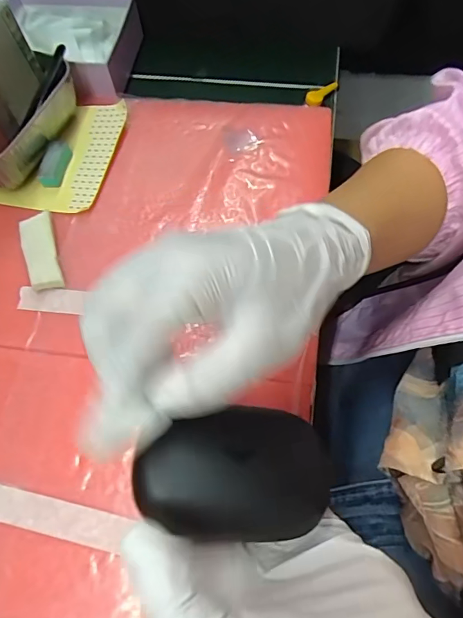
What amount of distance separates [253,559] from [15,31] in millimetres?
393

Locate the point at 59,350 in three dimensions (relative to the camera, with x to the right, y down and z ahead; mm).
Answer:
(-122, 29, 310)

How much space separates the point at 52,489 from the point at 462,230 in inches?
11.89

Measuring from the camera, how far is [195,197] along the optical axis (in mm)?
364

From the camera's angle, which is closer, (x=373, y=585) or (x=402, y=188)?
(x=373, y=585)

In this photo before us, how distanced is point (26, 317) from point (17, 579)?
0.167 metres

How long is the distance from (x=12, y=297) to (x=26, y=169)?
0.110 m

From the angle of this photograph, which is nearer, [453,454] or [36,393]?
[453,454]

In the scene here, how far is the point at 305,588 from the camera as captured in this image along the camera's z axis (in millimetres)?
166

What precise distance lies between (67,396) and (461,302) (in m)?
0.246

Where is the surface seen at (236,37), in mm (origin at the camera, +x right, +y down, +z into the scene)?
(6, -318, 511)

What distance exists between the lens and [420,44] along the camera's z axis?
22.86 inches

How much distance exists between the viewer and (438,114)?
0.267 metres

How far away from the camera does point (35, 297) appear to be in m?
0.326

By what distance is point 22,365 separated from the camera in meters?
0.306

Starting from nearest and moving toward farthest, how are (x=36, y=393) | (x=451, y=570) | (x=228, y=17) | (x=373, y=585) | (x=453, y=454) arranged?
(x=373, y=585) < (x=453, y=454) < (x=451, y=570) < (x=36, y=393) < (x=228, y=17)

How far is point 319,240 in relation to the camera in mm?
195

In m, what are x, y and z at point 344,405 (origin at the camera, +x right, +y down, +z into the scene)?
(0.099, 0.084, 0.381)

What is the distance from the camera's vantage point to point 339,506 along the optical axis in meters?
0.323

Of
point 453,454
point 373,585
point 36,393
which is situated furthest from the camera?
point 36,393

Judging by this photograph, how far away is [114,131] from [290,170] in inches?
6.30

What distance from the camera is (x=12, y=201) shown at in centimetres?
36.6

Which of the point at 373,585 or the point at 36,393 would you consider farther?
the point at 36,393
